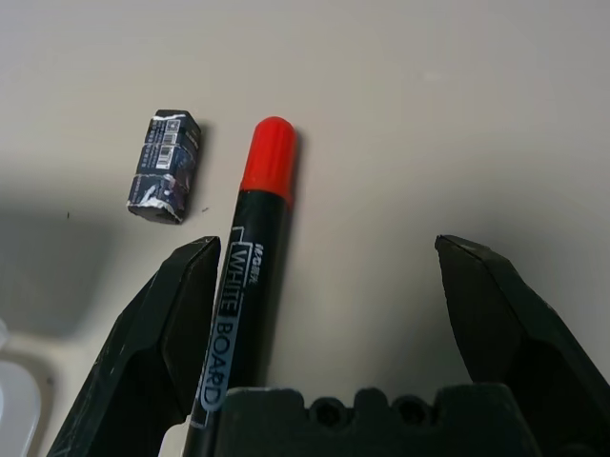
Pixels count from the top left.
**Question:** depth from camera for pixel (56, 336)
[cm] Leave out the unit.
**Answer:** 13.2

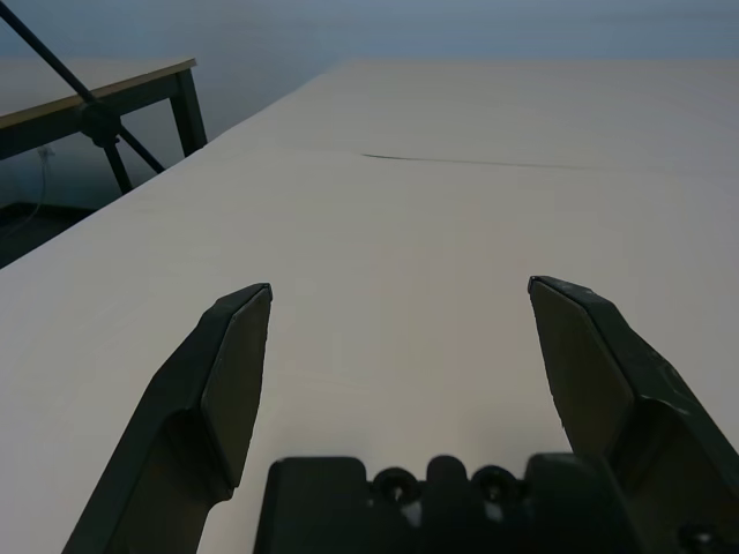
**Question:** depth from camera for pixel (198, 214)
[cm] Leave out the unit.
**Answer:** 36.4

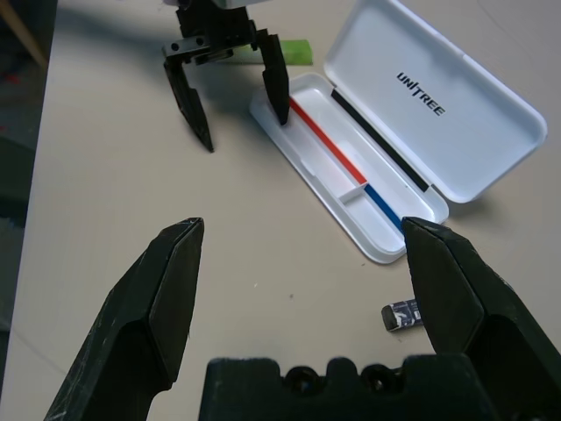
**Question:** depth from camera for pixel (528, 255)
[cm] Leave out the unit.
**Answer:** 29.4

